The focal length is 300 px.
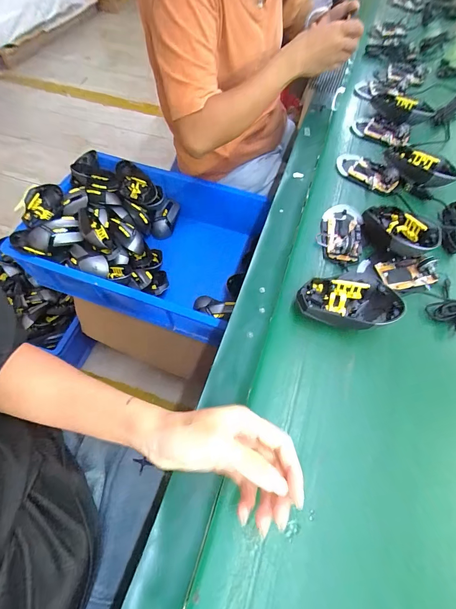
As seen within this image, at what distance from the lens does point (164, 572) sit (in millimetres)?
261

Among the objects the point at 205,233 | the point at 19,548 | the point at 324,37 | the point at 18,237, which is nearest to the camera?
the point at 19,548

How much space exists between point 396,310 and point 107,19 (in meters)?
2.69

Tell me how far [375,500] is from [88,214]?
74.7cm

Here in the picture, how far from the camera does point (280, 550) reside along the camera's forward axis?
274mm

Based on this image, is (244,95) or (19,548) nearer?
(19,548)

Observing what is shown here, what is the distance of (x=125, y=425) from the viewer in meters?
0.27

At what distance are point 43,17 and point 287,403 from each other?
8.999 feet

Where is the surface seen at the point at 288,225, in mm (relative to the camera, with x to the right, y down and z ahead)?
(93, -123, 460)

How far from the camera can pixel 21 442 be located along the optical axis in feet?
1.05

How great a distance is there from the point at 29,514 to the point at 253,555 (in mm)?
219

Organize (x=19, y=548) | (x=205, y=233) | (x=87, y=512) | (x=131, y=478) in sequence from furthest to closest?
(x=205, y=233) → (x=131, y=478) → (x=87, y=512) → (x=19, y=548)

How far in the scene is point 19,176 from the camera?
1.52 meters

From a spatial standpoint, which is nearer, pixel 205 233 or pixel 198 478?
pixel 198 478

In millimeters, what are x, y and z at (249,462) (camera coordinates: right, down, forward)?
(17, 128, 242)

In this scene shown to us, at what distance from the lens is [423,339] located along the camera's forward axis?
0.38 m

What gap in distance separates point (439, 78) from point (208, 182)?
566 millimetres

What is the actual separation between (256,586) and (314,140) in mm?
646

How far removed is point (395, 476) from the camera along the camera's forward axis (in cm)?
30.8

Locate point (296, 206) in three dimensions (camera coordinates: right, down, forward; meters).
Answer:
(0.111, -0.159, 0.482)

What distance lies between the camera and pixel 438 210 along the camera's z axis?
1.587ft

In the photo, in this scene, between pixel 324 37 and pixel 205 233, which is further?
pixel 205 233

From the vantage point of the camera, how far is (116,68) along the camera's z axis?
6.397 ft
